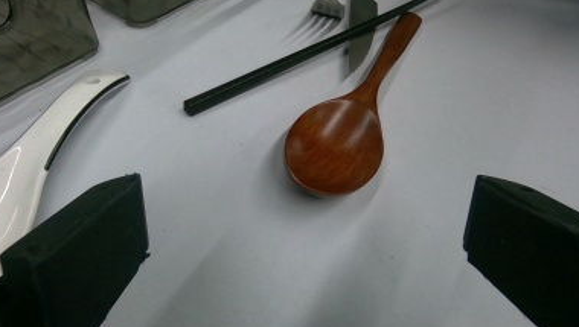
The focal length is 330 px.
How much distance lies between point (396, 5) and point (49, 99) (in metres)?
0.245

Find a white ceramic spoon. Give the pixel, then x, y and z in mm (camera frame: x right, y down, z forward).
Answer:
(28, 165), at (-97, 1, 118)

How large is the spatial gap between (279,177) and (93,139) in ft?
0.276

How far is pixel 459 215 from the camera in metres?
0.151

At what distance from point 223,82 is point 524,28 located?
25.0 cm

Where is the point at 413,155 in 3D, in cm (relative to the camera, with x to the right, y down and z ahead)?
(6.2, -0.4, 16.8)

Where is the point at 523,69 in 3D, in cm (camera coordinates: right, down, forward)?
(16.1, -6.5, 23.3)

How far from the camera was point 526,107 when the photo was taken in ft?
0.679

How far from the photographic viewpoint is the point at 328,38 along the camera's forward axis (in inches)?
8.12

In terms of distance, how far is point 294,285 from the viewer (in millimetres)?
120

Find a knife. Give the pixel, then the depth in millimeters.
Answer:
(363,11), 238 millimeters

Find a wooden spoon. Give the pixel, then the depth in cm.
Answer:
(339, 137), 14.6 cm

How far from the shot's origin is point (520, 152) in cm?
18.2

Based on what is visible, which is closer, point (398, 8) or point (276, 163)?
point (276, 163)

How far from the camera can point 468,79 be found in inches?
8.47

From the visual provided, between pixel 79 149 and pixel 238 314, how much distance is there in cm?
9.7

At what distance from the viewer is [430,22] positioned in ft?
0.828

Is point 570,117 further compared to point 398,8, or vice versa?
point 398,8

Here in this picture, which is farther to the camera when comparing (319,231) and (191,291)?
(319,231)

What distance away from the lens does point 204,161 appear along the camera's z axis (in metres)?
0.146
